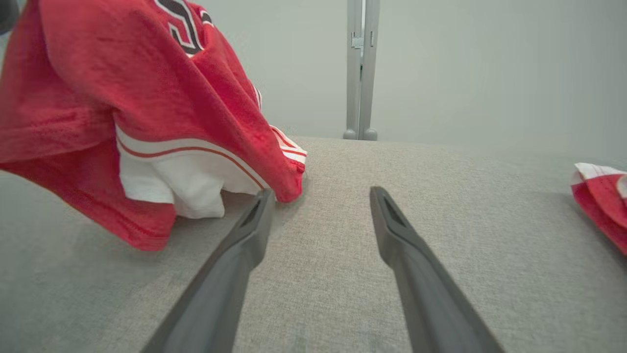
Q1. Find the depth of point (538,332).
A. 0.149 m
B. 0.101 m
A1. A. 0.149 m

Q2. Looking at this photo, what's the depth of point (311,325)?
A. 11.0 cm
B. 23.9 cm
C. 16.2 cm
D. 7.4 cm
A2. C. 16.2 cm

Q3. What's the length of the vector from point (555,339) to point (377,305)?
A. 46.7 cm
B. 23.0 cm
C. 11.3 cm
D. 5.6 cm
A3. C. 11.3 cm

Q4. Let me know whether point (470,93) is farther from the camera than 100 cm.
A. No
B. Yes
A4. A. No

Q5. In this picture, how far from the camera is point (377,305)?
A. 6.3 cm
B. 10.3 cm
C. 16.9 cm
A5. C. 16.9 cm

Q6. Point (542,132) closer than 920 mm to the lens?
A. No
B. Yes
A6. B. Yes

